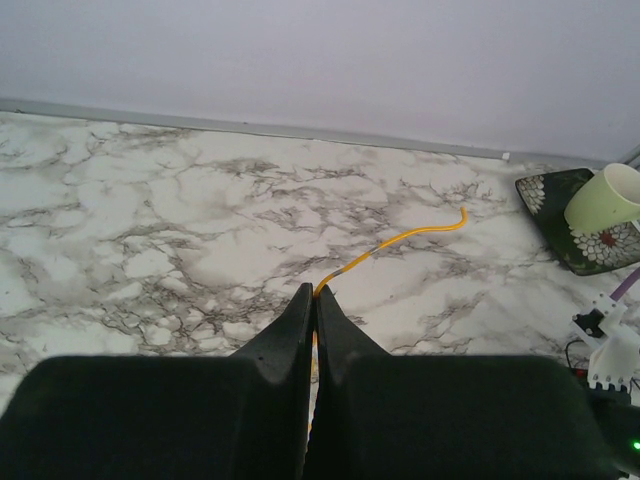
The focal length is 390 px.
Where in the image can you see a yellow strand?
(399,237)

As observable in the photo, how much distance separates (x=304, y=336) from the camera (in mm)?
93

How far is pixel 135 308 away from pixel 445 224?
464mm

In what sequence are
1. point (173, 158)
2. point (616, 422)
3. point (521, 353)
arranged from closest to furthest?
point (616, 422), point (521, 353), point (173, 158)

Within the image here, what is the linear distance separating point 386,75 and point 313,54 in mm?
121

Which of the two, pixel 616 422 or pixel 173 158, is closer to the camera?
pixel 616 422

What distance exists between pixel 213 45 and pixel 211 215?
0.242 meters

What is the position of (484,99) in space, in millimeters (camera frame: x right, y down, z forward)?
(283, -243, 667)

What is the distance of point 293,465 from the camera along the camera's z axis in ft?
0.242

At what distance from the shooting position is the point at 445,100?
66.4 centimetres

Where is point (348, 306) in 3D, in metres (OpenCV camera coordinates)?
(0.038, 0.087, 0.522)

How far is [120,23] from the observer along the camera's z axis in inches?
20.38

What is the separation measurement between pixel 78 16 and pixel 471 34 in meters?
0.538

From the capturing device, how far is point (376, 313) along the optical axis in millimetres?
525

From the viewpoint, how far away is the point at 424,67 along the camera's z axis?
605 millimetres

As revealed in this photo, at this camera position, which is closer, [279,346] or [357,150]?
[279,346]

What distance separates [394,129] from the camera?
28.16 inches

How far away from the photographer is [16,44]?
53.5cm
